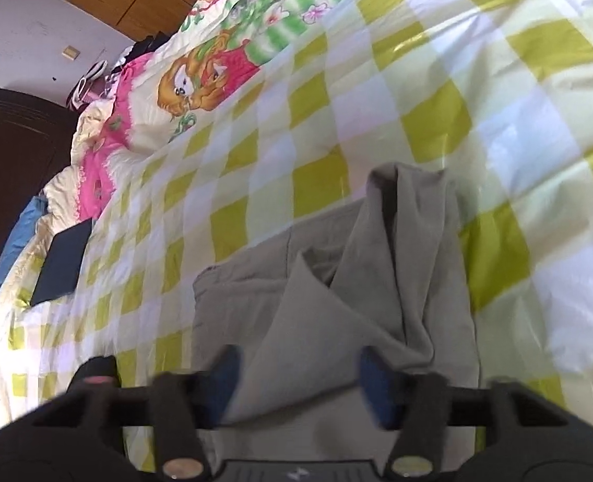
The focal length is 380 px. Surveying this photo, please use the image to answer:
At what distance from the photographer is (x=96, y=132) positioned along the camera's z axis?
1207mm

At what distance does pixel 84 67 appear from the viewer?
168.2 cm

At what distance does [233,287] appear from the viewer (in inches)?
12.29

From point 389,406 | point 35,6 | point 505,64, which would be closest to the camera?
point 389,406

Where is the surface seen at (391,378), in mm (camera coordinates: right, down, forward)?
(25, 37, 98)

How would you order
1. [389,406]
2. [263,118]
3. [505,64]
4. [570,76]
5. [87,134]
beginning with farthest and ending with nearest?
[87,134] → [263,118] → [505,64] → [570,76] → [389,406]

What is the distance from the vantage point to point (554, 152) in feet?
0.604

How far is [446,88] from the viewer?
0.860 feet

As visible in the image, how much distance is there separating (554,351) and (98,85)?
1.800m

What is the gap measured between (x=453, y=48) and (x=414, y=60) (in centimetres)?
3.8

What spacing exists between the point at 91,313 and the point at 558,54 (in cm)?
70.4

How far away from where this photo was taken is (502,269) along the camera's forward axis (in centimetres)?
19.4

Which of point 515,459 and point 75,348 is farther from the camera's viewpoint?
point 75,348

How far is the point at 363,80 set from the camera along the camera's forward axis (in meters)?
0.331

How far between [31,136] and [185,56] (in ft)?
2.930

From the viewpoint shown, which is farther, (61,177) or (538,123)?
(61,177)

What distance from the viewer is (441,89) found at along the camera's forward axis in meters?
0.265

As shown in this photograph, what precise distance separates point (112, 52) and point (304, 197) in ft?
7.086

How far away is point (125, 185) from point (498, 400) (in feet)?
2.455

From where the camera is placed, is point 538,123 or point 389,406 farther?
point 538,123

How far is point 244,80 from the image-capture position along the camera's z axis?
553 millimetres

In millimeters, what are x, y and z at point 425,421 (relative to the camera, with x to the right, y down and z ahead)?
(26, 36, 69)

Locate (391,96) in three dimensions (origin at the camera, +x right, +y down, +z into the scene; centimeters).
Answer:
(7.8, -12.0, 30.1)
